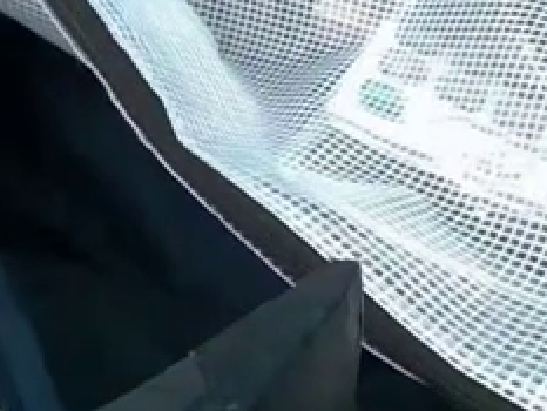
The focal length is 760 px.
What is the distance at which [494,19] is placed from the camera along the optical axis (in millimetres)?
241

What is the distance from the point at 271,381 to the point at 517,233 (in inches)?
6.35

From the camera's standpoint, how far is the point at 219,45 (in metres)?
0.281

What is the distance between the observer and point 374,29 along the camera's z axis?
26.3cm

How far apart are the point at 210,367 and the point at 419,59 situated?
195mm

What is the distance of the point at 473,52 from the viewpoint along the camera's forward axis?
0.795 ft

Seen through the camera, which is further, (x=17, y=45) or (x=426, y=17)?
(x=17, y=45)

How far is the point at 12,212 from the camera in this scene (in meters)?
0.349

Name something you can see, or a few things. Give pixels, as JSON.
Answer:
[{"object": "clear mesh pouch", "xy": [402, 137]}]

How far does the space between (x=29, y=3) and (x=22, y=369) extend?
0.123m

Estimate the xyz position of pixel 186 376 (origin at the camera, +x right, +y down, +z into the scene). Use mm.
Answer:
(-7, 15, 73)

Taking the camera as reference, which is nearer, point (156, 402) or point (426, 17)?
point (156, 402)

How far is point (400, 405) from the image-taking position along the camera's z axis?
0.281 meters

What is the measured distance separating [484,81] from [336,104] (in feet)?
0.164

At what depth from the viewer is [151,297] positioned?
0.330m

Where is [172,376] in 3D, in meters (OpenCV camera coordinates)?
(-0.009, 0.015, 0.073)

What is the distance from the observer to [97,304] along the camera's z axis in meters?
0.328
